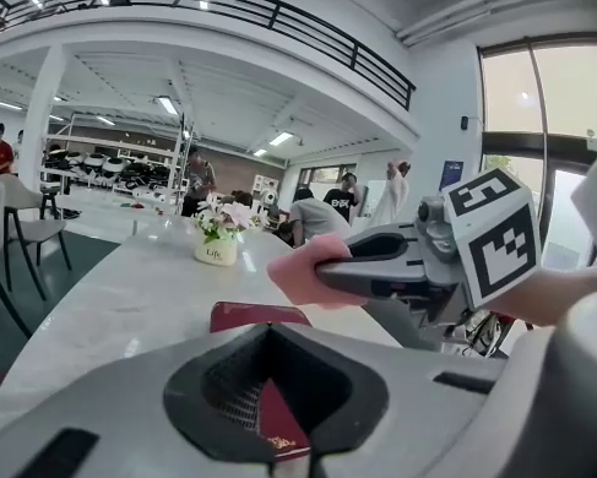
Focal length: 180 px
- distance from camera to the point at (x=385, y=340)? Measure in m. A rough figure will do.
- Depth: 0.4 metres.
- What's the camera's distance to the point at (x=275, y=132)? Measure in m. A rough figure will do.
- I'd say 3.9 metres.
- Which is nearest the camera out of the point at (x=357, y=107) and the point at (x=289, y=195)?
- The point at (x=357, y=107) is closest.
- I want the one farther from the camera, the point at (x=368, y=288) or the point at (x=378, y=74).
- That's the point at (x=378, y=74).
- Please estimate how far the point at (x=378, y=74) lies from the point at (x=368, y=288). Measure in m. A rough figure will do.
- I get 3.7 metres.
